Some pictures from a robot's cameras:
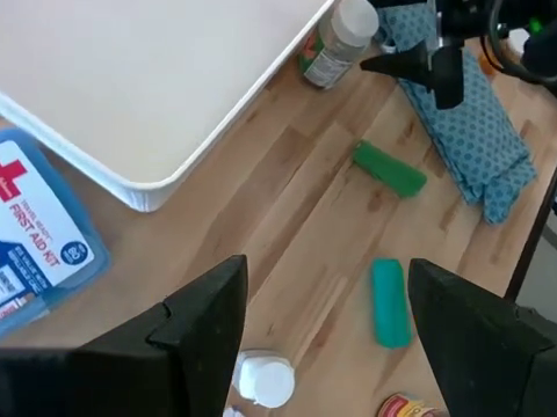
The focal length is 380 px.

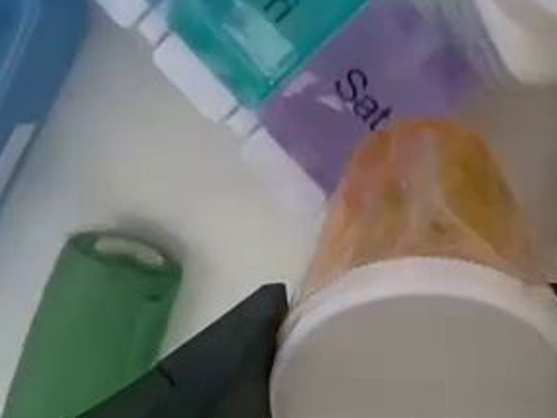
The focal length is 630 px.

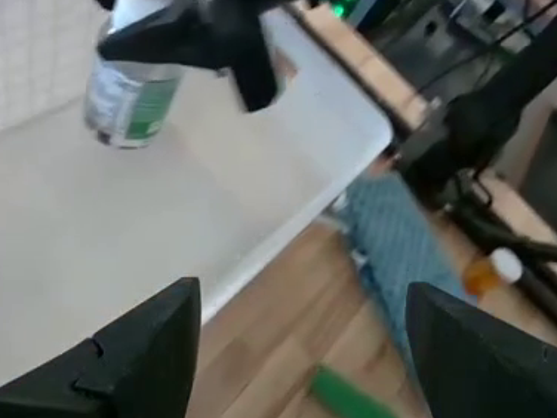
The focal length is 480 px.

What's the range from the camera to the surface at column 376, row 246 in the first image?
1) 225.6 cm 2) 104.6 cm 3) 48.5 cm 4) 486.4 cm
3) 48.5 cm

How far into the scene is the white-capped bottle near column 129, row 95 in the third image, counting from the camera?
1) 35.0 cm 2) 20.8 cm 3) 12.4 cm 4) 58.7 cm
1) 35.0 cm

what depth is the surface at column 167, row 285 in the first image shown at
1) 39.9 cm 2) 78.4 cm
1) 39.9 cm

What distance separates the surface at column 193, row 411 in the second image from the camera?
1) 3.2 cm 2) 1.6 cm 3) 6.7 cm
3) 6.7 cm

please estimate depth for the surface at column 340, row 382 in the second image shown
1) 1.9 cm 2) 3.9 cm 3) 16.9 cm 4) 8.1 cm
4) 8.1 cm

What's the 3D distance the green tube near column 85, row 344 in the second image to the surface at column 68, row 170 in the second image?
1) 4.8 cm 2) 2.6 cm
1) 4.8 cm

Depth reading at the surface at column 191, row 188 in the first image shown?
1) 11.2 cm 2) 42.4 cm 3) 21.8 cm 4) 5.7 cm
2) 42.4 cm

